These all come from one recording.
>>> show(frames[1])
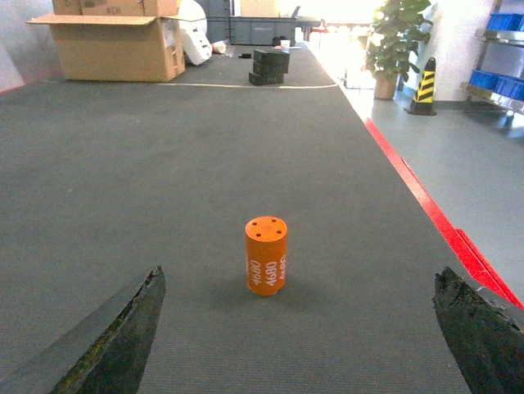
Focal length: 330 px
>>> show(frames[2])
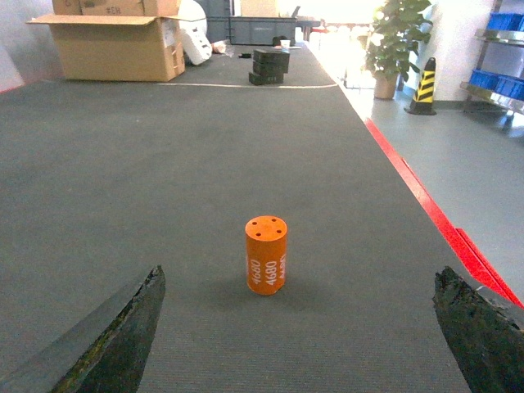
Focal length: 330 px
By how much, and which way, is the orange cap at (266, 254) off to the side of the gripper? Approximately 0.012 metres to the left.
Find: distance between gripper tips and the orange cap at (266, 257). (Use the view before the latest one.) Around 0.244 metres to the orange cap at (266, 257).
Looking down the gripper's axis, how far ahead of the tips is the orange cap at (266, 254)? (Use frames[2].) Something like 0.193 metres.
